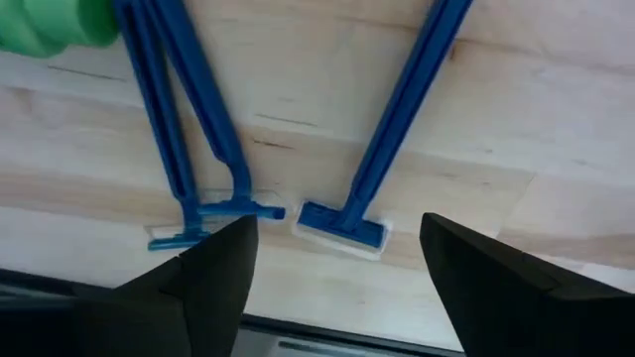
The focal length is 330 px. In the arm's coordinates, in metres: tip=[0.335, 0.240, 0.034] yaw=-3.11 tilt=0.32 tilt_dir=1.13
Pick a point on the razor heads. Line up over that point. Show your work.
Razor heads: pixel (341, 227)
Where the gripper would land: (352, 180)
Error right in the image ≈ -0.003 m
Error up in the image ≈ -0.026 m
Image right, in the arm's axes = (cos(yaw), sin(yaw)) = (cos(-3.11), sin(-3.11)) = (-1.000, -0.032)
Image up, in the arm's axes = (-sin(yaw), cos(yaw)) = (0.032, -1.000)
Move = error right × image right + error up × image up = -0.003 × (-1.000, -0.032) + (-0.026) × (0.032, -1.000) = (0.002, 0.026) m
Goal = tip + move = (0.335, 0.240) + (0.002, 0.026) = (0.337, 0.266) m
Distance to move = √(0.002² + 0.026²) = 0.026 m
Lined up before the move (within 0.02 m)? 0.026 ≥ 0.02, so no
